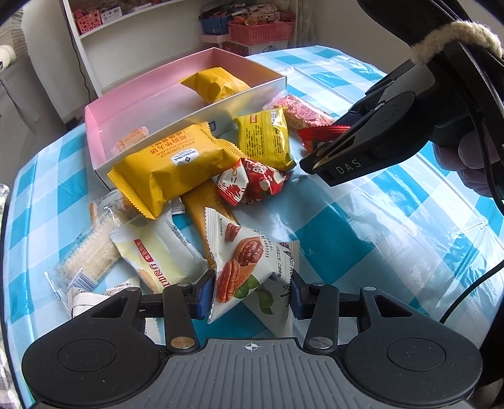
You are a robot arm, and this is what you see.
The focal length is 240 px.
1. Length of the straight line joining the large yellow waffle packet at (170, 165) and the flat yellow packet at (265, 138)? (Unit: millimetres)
They're about 97 millimetres apart.
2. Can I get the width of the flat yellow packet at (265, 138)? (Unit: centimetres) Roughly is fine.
I'd put it at 5 centimetres.
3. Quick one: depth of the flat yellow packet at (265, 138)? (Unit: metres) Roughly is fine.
0.22 metres, roughly.
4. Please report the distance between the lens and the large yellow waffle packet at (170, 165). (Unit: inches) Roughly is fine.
Looks like 7 inches.
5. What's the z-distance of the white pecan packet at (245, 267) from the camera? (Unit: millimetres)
About 122 millimetres from the camera.
